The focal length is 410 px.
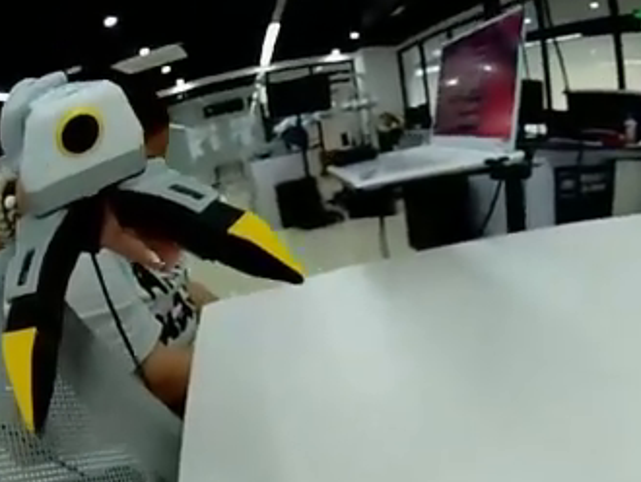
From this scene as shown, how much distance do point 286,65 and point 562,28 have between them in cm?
299.9

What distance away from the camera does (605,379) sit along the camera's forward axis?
0.752 feet

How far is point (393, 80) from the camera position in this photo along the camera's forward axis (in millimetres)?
4599

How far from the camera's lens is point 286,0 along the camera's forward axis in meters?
3.452

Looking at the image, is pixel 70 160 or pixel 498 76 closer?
pixel 70 160

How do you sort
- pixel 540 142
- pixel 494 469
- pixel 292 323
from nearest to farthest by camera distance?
pixel 494 469 < pixel 292 323 < pixel 540 142

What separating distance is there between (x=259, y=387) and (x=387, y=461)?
131 millimetres

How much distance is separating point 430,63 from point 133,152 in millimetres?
4776

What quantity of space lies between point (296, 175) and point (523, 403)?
11.006ft

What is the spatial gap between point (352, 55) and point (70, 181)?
16.153ft

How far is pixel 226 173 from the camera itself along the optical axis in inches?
164.26

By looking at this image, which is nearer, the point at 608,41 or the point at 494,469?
the point at 494,469

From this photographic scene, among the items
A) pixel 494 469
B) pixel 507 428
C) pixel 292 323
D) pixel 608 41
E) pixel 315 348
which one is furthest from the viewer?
pixel 608 41

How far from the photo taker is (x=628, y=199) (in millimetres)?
1739

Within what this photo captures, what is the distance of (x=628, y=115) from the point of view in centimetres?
198.3

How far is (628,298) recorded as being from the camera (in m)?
0.327

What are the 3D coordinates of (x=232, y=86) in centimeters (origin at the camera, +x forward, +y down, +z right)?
(463.9, -186.8, -109.0)

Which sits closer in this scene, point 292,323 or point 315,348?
point 315,348

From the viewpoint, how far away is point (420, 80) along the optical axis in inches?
175.31

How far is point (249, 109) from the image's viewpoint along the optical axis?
4427 mm

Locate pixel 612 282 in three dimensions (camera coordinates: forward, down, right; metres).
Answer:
(0.362, 0.033, 0.312)

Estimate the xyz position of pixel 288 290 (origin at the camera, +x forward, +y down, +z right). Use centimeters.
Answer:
(49.0, 5.8, -3.9)

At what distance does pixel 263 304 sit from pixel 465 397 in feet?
0.892
